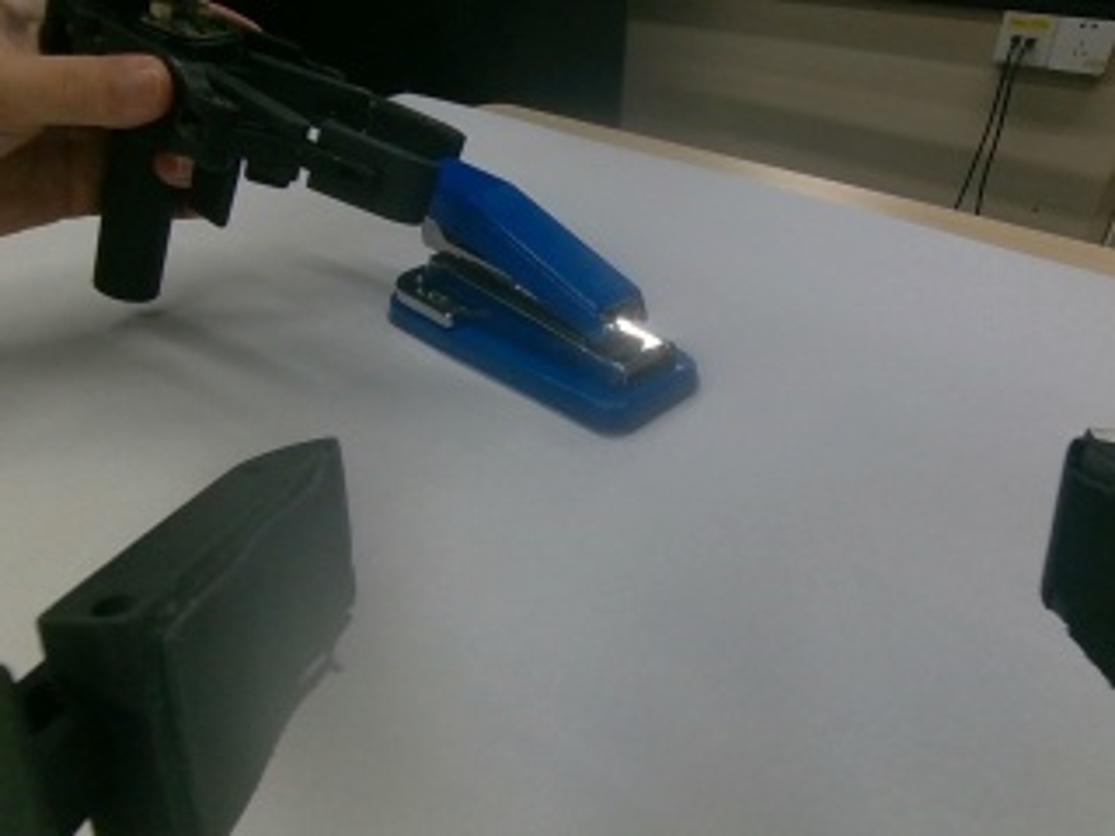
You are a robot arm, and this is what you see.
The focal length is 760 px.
(1) Please check if the blue stapler at x=517, y=301's width goes beyond 95 millimeters.
Solution: No.
(2) depth of the blue stapler at x=517, y=301
Use millimeters.
Solution: 281 millimeters.
